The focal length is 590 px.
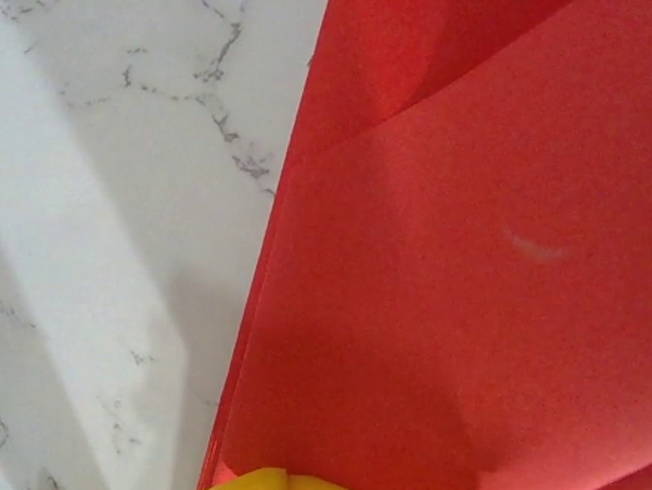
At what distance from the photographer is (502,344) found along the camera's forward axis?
6.7 cm

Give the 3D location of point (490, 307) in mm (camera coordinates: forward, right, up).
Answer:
(67, 18, -7)

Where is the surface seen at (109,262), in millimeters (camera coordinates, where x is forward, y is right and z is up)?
(110, -42, -3)

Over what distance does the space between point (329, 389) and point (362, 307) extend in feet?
0.04

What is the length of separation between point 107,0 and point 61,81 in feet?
0.07

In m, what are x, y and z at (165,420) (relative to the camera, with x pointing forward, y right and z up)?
(0.107, -0.030, -0.033)

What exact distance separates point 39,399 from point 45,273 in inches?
1.31

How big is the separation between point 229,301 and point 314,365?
0.02 m

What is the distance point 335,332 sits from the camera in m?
0.08

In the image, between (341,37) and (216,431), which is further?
(216,431)

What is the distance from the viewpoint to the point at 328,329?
8.1cm

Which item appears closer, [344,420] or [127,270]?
[344,420]

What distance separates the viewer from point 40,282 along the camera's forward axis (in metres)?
0.12

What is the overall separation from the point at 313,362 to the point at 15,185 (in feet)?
0.28

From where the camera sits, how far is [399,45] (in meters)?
0.07

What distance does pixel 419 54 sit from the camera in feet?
0.23

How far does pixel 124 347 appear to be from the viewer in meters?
0.11

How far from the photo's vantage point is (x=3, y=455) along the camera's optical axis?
150 millimetres

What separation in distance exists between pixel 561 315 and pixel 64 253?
0.316 ft

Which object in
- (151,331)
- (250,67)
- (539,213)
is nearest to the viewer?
(539,213)

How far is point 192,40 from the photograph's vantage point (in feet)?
0.29

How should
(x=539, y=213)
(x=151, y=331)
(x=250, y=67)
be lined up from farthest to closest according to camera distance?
(x=151, y=331) → (x=250, y=67) → (x=539, y=213)
